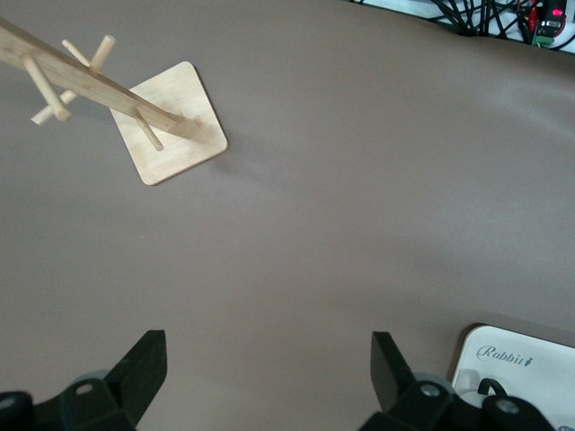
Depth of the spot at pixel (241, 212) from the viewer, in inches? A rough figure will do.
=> 23in.
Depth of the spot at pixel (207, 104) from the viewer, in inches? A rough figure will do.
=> 23in.
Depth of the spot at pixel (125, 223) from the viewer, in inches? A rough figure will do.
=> 24in.
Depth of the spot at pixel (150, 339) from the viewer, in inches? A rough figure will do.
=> 5in.
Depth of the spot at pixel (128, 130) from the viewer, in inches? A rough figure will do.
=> 23in.
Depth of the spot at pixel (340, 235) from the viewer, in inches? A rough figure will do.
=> 23in.
